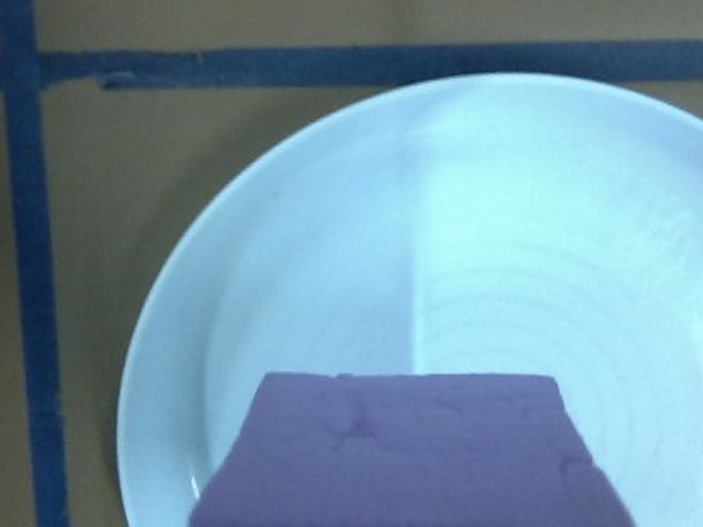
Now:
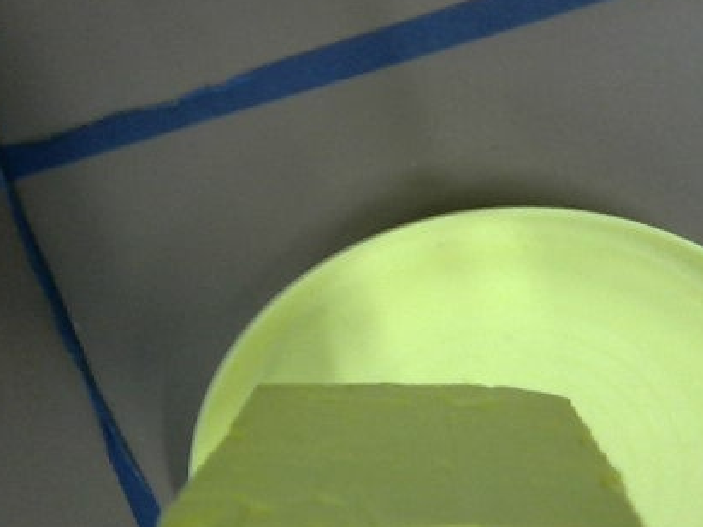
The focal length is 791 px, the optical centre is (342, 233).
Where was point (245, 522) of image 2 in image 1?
moved
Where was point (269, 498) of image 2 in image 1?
moved
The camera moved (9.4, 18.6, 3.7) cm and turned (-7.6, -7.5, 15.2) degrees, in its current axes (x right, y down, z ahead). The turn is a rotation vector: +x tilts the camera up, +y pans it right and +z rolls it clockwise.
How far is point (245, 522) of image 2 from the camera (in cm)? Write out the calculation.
In image 1: it moved, so can't triangulate
Estimated depth ~ 10.8 cm
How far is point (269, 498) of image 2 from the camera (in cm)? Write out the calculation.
In image 1: it moved, so can't triangulate
Estimated depth ~ 11.4 cm
